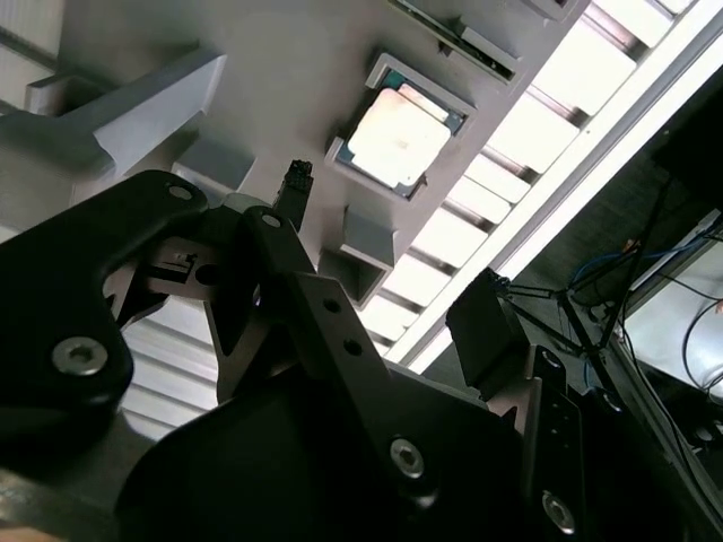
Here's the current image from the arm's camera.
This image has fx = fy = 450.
**Question:** Please tell me whether the cpu at pixel x=401, y=137 or the spot at pixel x=456, y=333 is farther from the camera.
**Answer:** cpu at pixel x=401, y=137

**Question:** What depth would a depth sensor at the camera report for the spot at pixel x=625, y=192, in m? Number only.
**Answer:** 1.166

**Question:** camera distance: the spot at pixel x=506, y=331 less than the spot at pixel x=501, y=94? (Y/N)
**Answer:** Y.

**Question:** Which lies at a shorter distance from the camera: the spot at pixel x=545, y=192 or the spot at pixel x=241, y=384?
**Answer:** spot at pixel x=241, y=384

**Question:** Estimate how far the cpu at pixel x=401, y=137 lies from the spot at pixel x=545, y=192 in the physical scene. Answer in m. Number only.
**Answer:** 0.101

**Question:** Tell me the distance from the camera to the spot at pixel x=495, y=137. Answer in m. Number only.
**Answer:** 0.252

**Question:** how far is the spot at pixel x=495, y=137 from the spot at pixel x=501, y=94 in real life
Answer in m. Number only.
**Answer:** 0.026

